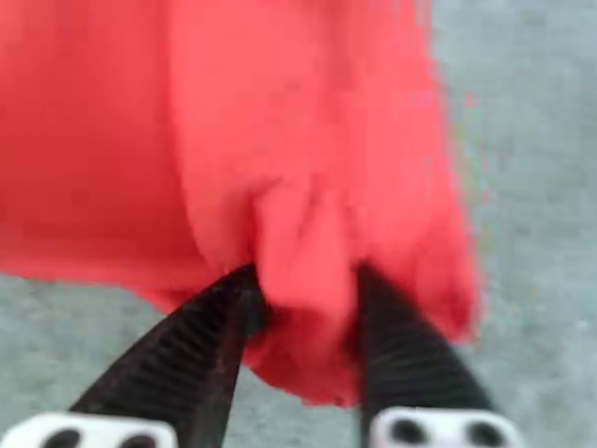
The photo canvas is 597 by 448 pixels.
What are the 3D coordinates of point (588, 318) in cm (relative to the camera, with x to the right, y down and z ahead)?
(8.1, 2.6, 13.2)

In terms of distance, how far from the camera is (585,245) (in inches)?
4.77

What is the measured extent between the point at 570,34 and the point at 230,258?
0.304 ft

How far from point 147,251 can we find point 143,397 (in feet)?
0.145

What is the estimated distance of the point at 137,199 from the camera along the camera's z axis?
11.4 cm

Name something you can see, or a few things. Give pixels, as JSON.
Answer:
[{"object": "red shirt", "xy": [177, 111]}]

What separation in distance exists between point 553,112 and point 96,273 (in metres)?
0.119

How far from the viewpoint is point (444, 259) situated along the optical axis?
4.63 inches

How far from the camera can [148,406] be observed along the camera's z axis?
83 millimetres

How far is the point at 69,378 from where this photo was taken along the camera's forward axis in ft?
0.471

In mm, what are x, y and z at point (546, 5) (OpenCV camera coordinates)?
(51, -45, 95)

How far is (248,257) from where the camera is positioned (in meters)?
0.121

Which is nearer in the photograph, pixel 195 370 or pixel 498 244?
pixel 195 370

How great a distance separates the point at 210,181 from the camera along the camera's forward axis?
112mm

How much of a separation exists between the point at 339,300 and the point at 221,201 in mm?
38

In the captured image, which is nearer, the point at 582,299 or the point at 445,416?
the point at 445,416

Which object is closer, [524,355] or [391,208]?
[391,208]

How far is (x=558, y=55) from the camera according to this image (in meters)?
0.099
